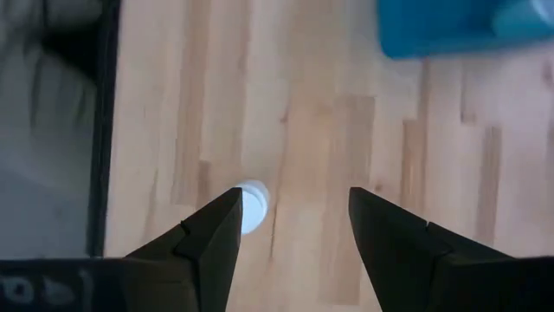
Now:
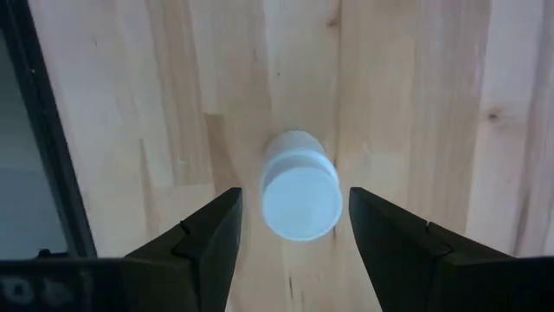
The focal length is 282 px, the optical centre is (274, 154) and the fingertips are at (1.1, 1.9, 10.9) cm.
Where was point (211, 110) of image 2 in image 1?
[204, 158]
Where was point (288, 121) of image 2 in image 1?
[250, 173]
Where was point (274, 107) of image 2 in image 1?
[243, 163]
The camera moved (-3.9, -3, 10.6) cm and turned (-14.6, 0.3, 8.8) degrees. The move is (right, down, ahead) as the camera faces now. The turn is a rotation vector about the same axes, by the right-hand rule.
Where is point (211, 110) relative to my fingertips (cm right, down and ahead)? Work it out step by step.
Match in image 1: (204, 158)
Lens distortion: small, but there's too little parallax to triangulate reliably
Depth ≈ 18.4 cm
Right of the camera = (x - centre x) · depth / focal length = (211 - 274) · 18.4 / 282 = -4.1 cm
Down from the camera = (y - centre y) · depth / focal length = (110 - 154) · 18.4 / 282 = -2.9 cm
Offset = (right, down, depth) - fingertips = (-4.1, -2.9, 18.4) - (1.1, 1.9, 10.9) = (-5.2, -4.8, 7.5) cm
If I closed now, would that point be between the fingertips? no
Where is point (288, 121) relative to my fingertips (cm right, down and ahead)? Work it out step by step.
Match in image 1: (250, 173)
Lens distortion: small
Corrected for the turn = (250, 173) rotated by (14.6, -0.3, -8.8) degrees = (246, 104)
Disparity in x = 246 - 288 = -42 px
Pixels from centre = 246 - 274 = -28 px
Depth = (focal length · move right - pixels from centre · move ahead) / disparity = (282 · (-3.9) - (-28) · 10.6) / (-42) = (-1099.8 - (-296.8)) / (-42) = -803 / (-42) = 19.1 cm
Right of the camera = (x - centre x) · depth / focal length = (288 - 274) · 19.1 / 282 = 0.9 cm
Down from the camera = (y - centre y) · depth / focal length = (121 - 154) · 19.1 / 282 = -2.2 cm
Offset = (right, down, depth) - fingertips = (0.9, -2.2, 19.1) - (1.1, 1.9, 10.9) = (-0.2, -4.1, 8.2) cm
If I closed now, would that point be between the fingertips? no
